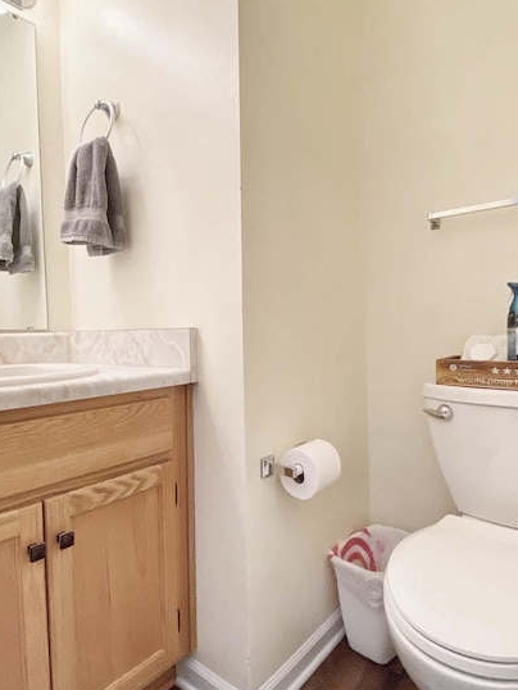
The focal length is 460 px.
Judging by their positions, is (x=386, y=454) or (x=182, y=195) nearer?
(x=182, y=195)

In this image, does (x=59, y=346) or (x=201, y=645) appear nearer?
(x=201, y=645)

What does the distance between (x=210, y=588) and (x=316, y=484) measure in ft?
1.28

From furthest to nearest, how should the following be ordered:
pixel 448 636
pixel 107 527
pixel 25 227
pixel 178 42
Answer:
pixel 25 227 → pixel 178 42 → pixel 107 527 → pixel 448 636

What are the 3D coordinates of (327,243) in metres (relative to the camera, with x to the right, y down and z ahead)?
(0.20, -0.30, 1.38)

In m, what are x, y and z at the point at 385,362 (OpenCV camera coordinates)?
(0.42, 0.06, 1.57)

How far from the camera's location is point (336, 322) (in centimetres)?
143

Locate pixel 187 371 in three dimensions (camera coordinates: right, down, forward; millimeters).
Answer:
(-179, 67, 1119)

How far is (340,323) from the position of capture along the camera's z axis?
1.46 m

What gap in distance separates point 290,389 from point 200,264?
0.40 metres

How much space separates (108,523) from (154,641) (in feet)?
1.17

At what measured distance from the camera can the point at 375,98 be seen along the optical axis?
156cm

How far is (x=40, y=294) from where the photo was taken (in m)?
1.44

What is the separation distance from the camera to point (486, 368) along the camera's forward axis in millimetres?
1158

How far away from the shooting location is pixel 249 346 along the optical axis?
107 centimetres

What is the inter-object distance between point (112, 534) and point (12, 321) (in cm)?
77

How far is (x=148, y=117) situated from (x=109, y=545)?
1.09 metres

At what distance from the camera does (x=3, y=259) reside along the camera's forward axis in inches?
53.5

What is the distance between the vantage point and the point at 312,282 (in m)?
1.31

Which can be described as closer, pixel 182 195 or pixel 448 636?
pixel 448 636

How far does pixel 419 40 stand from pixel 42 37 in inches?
47.2

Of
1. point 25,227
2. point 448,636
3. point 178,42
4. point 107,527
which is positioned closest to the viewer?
point 448,636

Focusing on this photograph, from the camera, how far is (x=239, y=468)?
1074 mm
